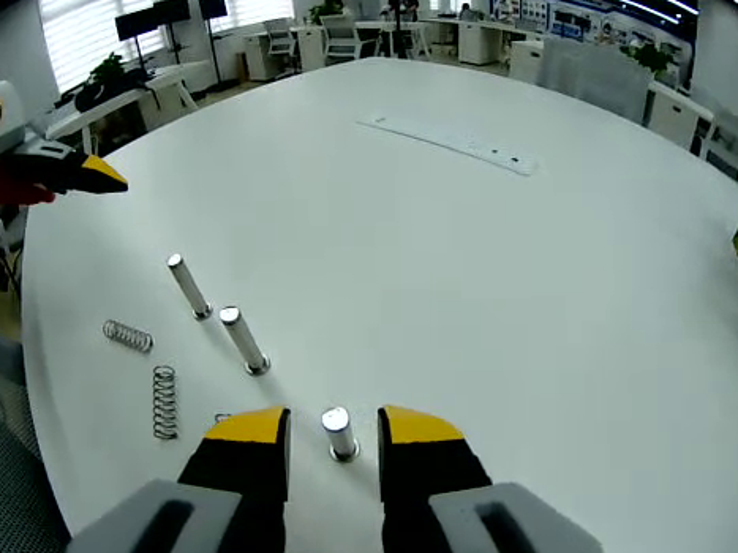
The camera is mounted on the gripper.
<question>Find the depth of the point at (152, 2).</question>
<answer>244.0cm</answer>
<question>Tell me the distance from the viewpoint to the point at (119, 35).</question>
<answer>224.7cm</answer>
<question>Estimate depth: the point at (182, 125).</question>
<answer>61.5cm</answer>
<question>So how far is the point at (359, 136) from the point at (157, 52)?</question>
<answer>451.2cm</answer>
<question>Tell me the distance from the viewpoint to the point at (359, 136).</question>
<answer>47.6cm</answer>
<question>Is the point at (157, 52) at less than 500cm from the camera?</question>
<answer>yes</answer>
